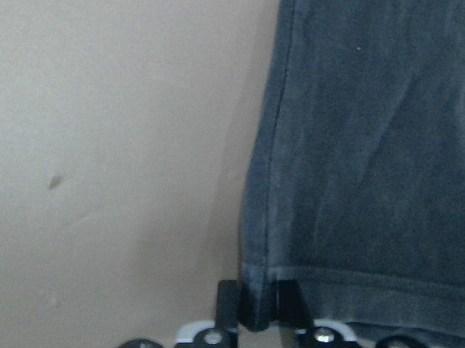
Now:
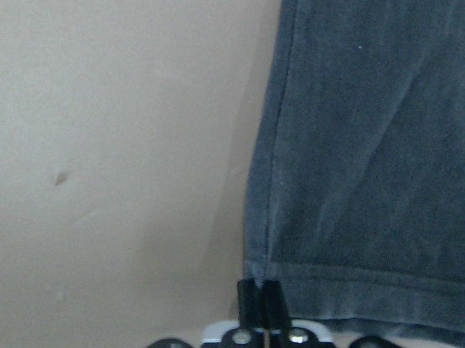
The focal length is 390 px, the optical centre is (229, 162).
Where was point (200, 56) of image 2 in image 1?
[196, 58]
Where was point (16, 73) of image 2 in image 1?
[9, 75]
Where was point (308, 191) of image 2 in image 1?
[304, 193]
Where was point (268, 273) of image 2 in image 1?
[267, 275]
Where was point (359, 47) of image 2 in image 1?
[356, 49]
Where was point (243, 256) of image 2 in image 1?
[238, 259]
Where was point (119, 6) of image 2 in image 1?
[114, 7]
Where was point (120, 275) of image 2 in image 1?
[114, 279]
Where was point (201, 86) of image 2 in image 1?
[197, 88]
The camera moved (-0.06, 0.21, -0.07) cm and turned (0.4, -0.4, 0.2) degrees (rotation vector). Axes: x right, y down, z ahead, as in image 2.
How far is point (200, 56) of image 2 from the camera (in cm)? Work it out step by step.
Same point in image 1: (196, 58)
Lens distortion: small
Without the rotation = (196, 58) rotated by (-0.4, 0.4, -0.2) degrees = (198, 61)
Parallax in y = 61 - 56 = 5 px, too small to triangulate
Estimated depth ≈ 15.2 cm
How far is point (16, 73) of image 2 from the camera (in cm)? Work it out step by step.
Same point in image 1: (9, 75)
Lens distortion: small
Without the rotation = (9, 75) rotated by (-0.4, 0.4, -0.2) degrees = (13, 79)
Parallax in y = 79 - 73 = 6 px, too small to triangulate
Estimated depth ≈ 13.2 cm
